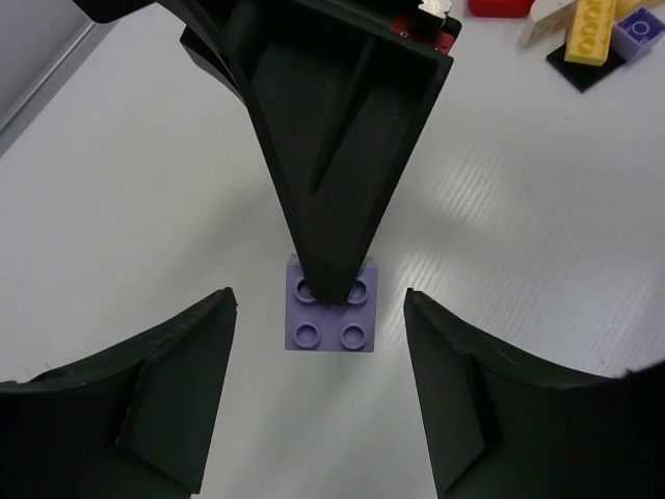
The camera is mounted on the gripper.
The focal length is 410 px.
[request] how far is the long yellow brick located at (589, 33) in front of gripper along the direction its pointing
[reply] 29.0 cm
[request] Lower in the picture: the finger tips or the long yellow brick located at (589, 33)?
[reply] the finger tips
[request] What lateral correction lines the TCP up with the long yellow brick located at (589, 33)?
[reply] 23.2 cm right
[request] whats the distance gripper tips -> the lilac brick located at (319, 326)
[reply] 1.0 cm
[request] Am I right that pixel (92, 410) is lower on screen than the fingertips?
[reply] yes
